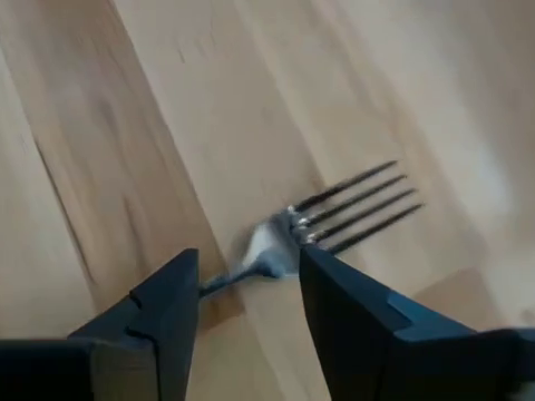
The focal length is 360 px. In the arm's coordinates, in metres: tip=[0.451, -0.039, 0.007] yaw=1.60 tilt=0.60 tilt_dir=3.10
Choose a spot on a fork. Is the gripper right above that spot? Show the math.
Fork: at (292, 230)
Going straight down, the gripper lands at: (245, 265)
Error right in the picture ≈ 0.016 m
Error up in the picture ≈ 0.013 m
Picture right, in the arm's axes = (cos(yaw), sin(yaw)) = (cos(1.60), sin(1.60)) = (-0.029, 1.000)
Picture up, in the arm's axes = (-sin(yaw), cos(yaw)) = (-1.000, -0.029)
Move = error right * picture right + error up * picture up = 0.016 * (-0.029, 1.000) + 0.013 * (-1.000, -0.029) = (-0.013, 0.016) m
New position = tip + move = (0.451, -0.039) + (-0.013, 0.016) = (0.438, -0.023) m
Distance to move = sqrt((-0.013)^2 + 0.016^2) = 0.021 m
Lined up (within 0.02 m)? 0.021 >= 0.02, so no
